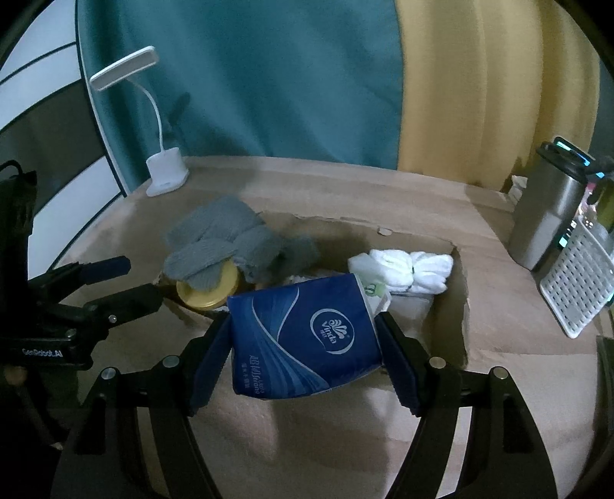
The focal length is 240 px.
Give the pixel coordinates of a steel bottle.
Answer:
(544, 214)

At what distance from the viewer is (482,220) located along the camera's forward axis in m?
0.299

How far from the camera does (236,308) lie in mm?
113

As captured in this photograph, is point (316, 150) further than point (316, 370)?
Yes

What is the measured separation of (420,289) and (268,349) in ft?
0.449

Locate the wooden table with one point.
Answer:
[499, 345]

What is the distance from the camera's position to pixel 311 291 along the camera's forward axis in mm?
118

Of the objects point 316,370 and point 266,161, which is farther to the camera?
point 266,161

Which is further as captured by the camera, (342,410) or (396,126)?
(396,126)

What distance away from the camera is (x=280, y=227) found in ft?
0.777

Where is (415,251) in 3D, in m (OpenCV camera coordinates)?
(0.099, 0.001, 0.196)

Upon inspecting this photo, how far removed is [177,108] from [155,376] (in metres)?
0.618

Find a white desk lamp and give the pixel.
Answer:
(166,175)

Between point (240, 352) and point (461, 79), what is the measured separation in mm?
443

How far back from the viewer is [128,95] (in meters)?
0.401

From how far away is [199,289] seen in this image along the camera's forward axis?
17.0 cm

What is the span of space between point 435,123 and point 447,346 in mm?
366

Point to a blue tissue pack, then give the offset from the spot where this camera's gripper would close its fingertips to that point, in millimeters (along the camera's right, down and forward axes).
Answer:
[302, 338], offset (-2, 3, -26)

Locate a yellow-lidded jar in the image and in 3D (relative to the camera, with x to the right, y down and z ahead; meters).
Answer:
(209, 293), at (-0.074, 0.033, 0.173)

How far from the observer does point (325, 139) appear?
0.439m

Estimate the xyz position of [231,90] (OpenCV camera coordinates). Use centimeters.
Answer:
(-15.2, -33.9, 40.1)

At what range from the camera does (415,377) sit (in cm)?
6.7

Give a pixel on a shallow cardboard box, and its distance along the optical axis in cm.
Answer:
[460, 291], 15.0 cm
